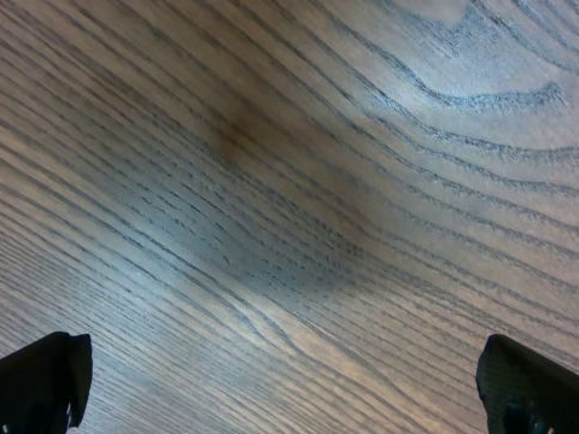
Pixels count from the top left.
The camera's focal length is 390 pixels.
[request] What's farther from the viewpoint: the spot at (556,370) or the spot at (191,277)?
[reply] The spot at (191,277)
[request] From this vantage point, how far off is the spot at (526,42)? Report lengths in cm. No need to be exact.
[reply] Approx. 12 centimeters
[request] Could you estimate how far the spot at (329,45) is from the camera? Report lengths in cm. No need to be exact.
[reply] Approx. 12 centimeters
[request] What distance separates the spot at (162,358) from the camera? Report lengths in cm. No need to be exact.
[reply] Approx. 17 centimeters
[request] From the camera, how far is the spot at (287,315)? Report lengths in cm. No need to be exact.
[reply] Approx. 16 centimeters
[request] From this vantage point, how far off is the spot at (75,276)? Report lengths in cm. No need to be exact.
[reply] Approx. 16 centimeters
